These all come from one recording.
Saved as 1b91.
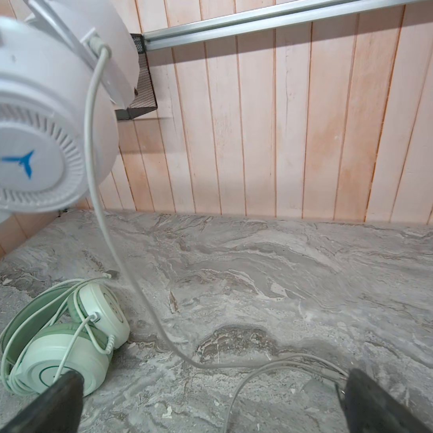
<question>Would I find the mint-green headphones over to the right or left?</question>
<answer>left</answer>
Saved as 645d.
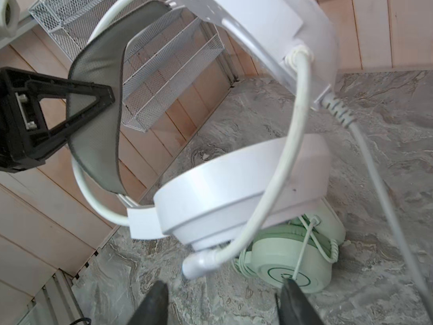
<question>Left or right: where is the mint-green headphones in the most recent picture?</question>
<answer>right</answer>
